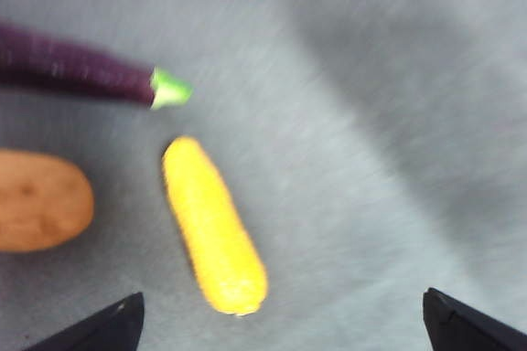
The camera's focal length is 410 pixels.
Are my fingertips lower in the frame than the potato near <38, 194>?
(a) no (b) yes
b
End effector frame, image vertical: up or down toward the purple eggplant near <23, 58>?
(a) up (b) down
a
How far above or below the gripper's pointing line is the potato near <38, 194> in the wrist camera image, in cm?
0.2 centimeters up.
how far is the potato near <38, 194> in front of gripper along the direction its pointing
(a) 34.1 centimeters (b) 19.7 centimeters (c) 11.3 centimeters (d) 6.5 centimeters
c
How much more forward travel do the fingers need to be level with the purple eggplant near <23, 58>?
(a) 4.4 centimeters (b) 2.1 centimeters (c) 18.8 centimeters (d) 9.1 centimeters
c
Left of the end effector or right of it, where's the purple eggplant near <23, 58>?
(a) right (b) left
b
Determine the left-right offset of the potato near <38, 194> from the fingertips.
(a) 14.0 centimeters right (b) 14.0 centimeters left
b
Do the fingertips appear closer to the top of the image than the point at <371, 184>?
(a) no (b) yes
a
